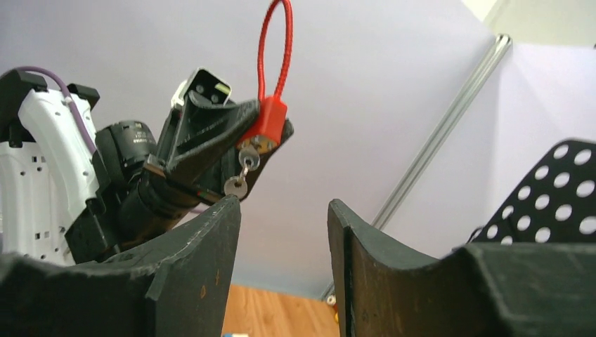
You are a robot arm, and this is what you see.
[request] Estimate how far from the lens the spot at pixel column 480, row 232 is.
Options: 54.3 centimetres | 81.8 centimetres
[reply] 54.3 centimetres
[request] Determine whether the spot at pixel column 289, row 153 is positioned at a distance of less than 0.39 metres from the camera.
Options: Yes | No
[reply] No
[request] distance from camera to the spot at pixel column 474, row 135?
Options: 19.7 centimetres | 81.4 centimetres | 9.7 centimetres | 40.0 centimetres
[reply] 81.4 centimetres
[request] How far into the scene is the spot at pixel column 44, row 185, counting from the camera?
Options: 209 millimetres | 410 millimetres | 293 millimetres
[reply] 410 millimetres
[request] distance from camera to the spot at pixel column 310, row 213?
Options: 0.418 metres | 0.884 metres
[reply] 0.884 metres
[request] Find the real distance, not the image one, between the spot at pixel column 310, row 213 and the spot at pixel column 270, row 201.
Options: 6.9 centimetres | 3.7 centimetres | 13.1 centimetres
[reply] 13.1 centimetres
